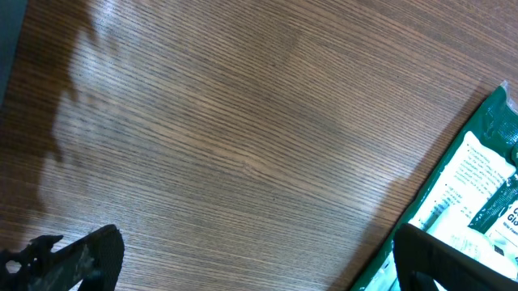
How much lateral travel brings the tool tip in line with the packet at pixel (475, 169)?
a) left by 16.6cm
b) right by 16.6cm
b) right by 16.6cm
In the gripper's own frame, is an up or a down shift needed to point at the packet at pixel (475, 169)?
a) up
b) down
b) down
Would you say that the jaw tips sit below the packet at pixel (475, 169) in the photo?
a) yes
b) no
a) yes
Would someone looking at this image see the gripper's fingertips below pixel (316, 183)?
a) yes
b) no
a) yes
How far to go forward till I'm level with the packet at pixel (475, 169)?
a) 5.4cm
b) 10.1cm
b) 10.1cm
